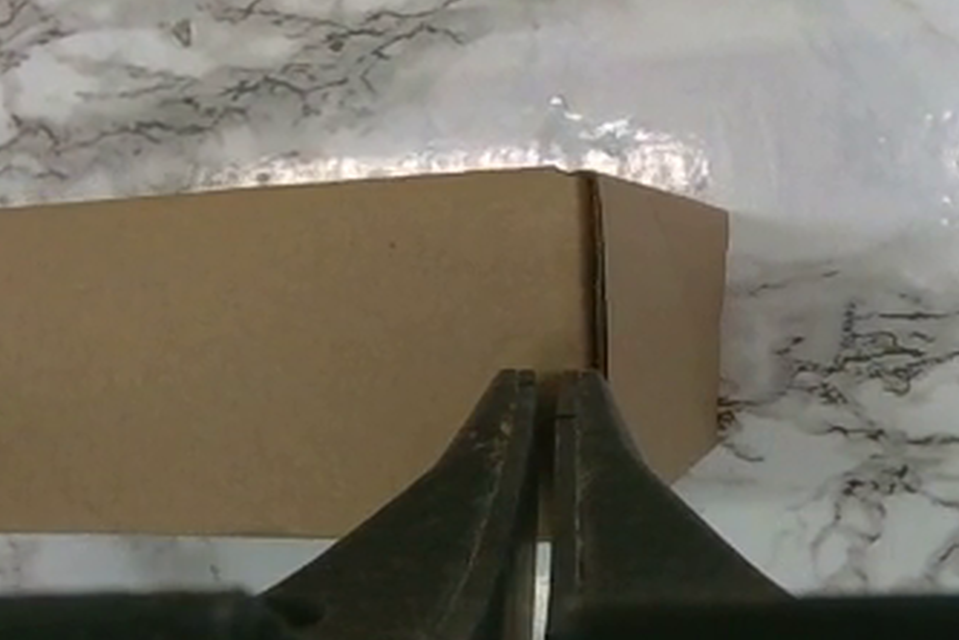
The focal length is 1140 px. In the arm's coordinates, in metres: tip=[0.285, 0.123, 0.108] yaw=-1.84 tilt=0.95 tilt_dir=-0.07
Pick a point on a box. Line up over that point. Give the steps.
Box: pixel (159, 358)
Spot straight below the gripper: (632, 377)
Gap right in the image ≈ -0.061 m
Gap up in the image ≈ 0.005 m
Image right, in the arm's axes = (cos(yaw), sin(yaw)) = (cos(-1.84), sin(-1.84)) = (-0.266, -0.964)
Image up, in the arm's axes = (-sin(yaw), cos(yaw)) = (0.964, -0.266)
Move = gap right * image right + gap up * image up = -0.061 * (-0.266, -0.964) + 0.005 * (0.964, -0.266) = (0.021, 0.057) m
Goal = tip + move = (0.285, 0.123) + (0.021, 0.057) = (0.306, 0.180) m
Distance to move = sqrt(0.021^2 + 0.057^2) = 0.061 m
Lined up before moving (within 0.02 m)? 0.061 >= 0.02, so no
